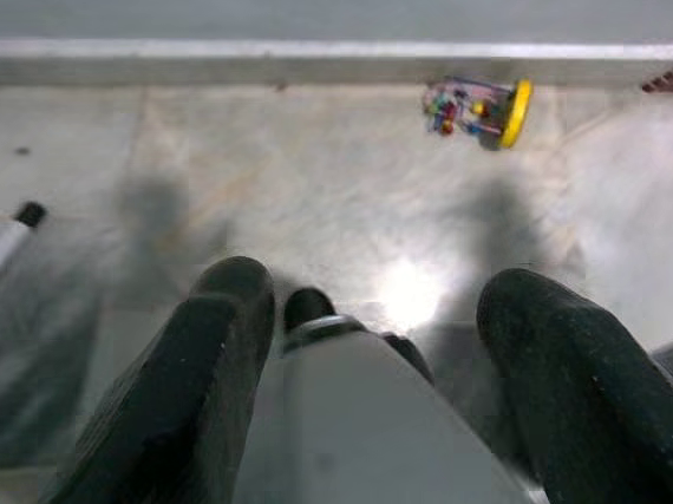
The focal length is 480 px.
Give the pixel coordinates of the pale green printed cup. I can't find the pale green printed cup in this picture.
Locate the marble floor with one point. (317, 187)
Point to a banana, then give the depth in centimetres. The camera can't see the banana from here.
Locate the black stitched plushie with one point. I can't find the black stitched plushie in this picture.
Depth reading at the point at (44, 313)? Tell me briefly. 63.7 centimetres.
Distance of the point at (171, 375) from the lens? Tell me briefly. About 6.1 centimetres from the camera.
